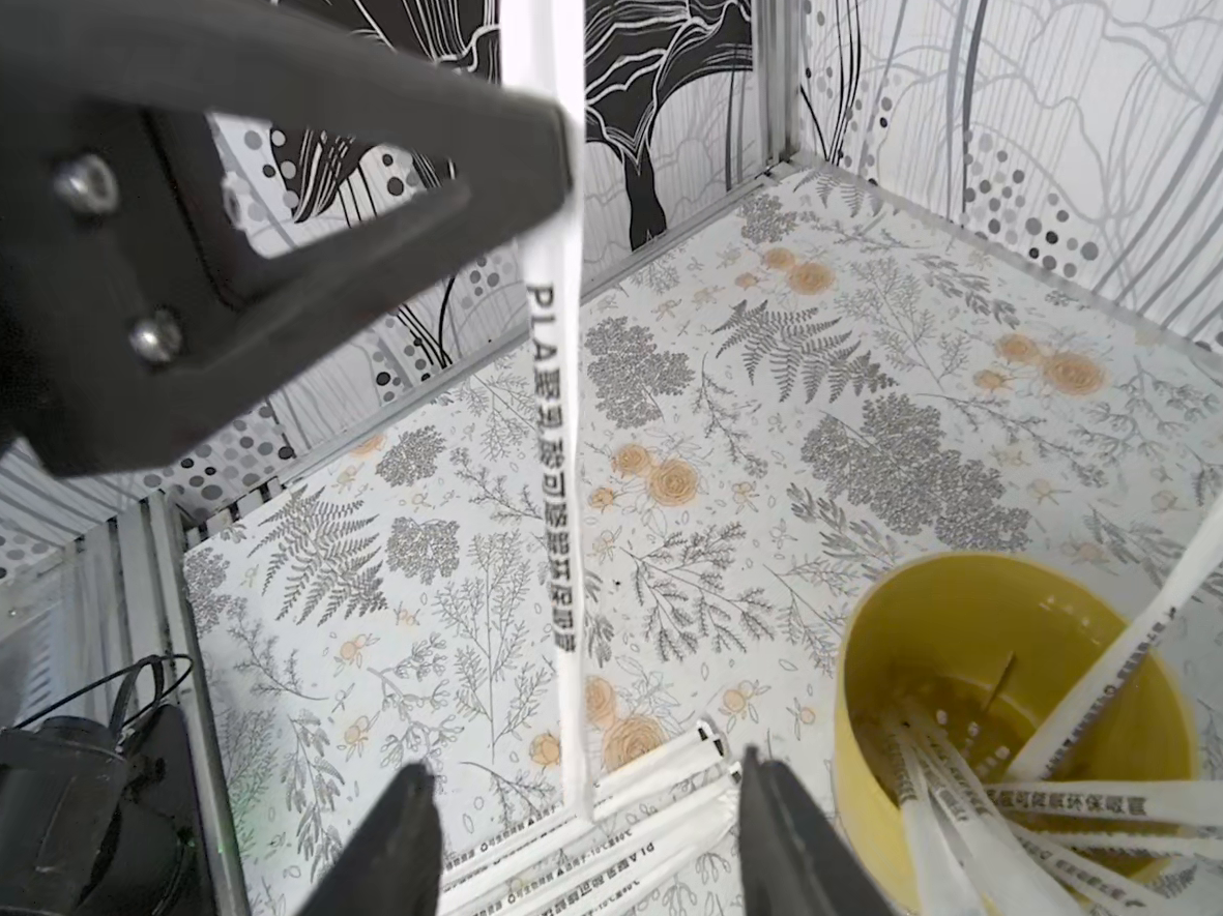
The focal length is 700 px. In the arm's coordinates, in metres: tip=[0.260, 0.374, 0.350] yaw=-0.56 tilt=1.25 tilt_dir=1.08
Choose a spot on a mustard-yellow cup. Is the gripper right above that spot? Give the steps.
Mustard-yellow cup: at (963, 612)
Where the gripper would land: below the image
Gap right in the image: about 0.125 m
Gap up in the image: about 0.130 m
Image right, in the arm's axes = (cos(yaw), sin(yaw)) = (cos(-0.56), sin(-0.56)) = (0.847, -0.531)
Image up, in the arm's axes = (-sin(yaw), cos(yaw)) = (0.531, 0.847)
Move = gap right * image right + gap up * image up = 0.125 * (0.847, -0.531) + 0.130 * (0.531, 0.847) = (0.175, 0.044) m
Target = tip + move = (0.260, 0.374) + (0.175, 0.044) = (0.435, 0.418) m
Distance to move = sqrt(0.175^2 + 0.044^2) = 0.180 m
Lined up (within 0.02 m)? 0.180 >= 0.02, so no
